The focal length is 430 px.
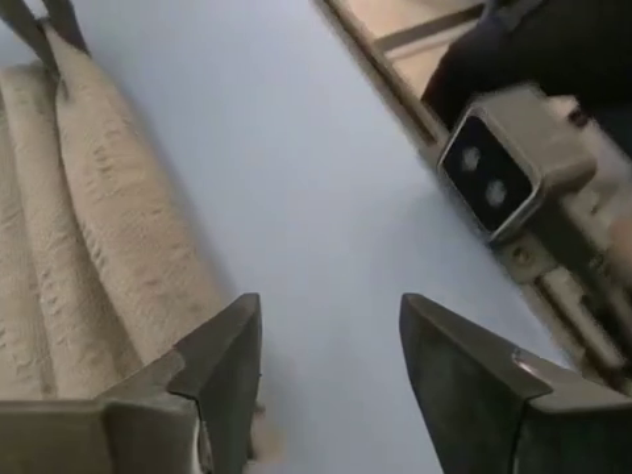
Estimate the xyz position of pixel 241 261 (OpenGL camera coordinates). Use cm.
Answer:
(-3.3, -1.1, -18.9)

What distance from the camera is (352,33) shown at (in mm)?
260

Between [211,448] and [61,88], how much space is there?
22.2 centimetres

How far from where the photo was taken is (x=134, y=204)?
18.1cm

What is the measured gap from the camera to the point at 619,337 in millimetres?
162

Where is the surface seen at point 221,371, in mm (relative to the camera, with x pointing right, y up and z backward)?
(-15, -22, -68)

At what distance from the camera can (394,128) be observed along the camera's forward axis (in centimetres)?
22.5

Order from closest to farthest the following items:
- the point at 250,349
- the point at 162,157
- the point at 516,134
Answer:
1. the point at 250,349
2. the point at 516,134
3. the point at 162,157

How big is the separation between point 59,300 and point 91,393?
0.042 metres

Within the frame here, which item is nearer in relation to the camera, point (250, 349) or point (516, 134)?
point (250, 349)

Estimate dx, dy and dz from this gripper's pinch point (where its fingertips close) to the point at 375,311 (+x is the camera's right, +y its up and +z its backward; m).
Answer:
(0.021, -0.011, -0.070)

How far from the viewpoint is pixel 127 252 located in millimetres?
170

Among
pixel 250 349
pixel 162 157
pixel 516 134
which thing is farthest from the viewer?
pixel 162 157

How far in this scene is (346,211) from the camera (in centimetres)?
20.2

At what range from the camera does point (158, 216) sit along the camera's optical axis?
18.2 cm

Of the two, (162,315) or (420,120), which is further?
(420,120)

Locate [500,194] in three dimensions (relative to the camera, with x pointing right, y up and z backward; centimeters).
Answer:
(7.1, 1.6, -16.8)

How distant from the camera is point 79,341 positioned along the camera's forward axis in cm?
16.3

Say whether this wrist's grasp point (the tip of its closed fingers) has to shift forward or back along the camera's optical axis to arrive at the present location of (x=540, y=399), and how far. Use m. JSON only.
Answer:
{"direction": "back", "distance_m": 0.050}

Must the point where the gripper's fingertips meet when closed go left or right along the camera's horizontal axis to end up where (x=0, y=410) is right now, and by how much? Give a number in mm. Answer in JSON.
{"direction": "left", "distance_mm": 30}

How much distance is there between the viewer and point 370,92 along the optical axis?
236mm

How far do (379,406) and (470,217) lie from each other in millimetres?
94

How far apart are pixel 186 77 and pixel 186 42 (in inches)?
1.20

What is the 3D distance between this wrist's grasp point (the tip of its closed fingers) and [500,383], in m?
0.051

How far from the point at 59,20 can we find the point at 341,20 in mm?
160

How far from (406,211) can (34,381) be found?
0.567 feet
